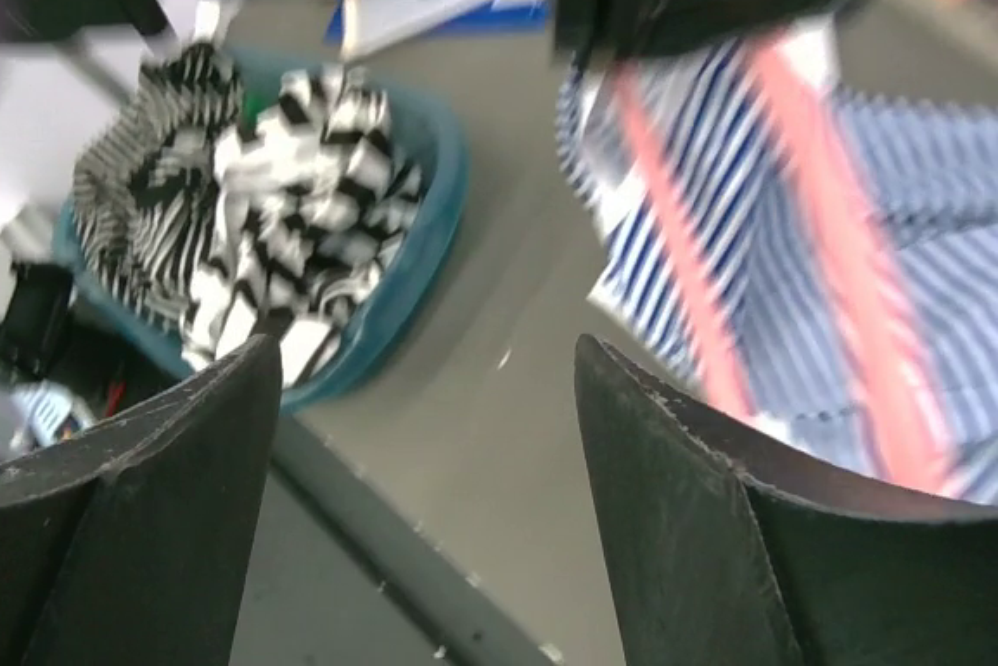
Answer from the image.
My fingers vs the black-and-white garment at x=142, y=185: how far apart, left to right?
left 21.4 centimeters
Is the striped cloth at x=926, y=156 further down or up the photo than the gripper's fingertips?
up
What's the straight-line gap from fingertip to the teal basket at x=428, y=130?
34.2 centimeters
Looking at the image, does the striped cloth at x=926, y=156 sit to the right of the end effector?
yes
